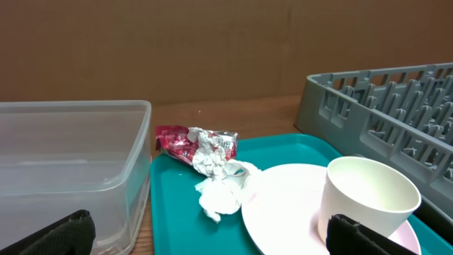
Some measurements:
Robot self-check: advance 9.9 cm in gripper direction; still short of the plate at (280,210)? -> yes
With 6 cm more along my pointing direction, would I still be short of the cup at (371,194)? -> yes
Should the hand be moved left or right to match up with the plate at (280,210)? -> right
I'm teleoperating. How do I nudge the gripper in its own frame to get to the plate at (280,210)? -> Shift 8.7 cm to the right, 14.8 cm down and 16.7 cm forward.
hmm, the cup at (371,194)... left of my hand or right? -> My answer: right.
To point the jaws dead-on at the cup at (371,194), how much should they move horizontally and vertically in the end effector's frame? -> The sideways and vertical offset from the gripper's axis to the cup at (371,194) is 17.1 cm to the right and 9.8 cm down.
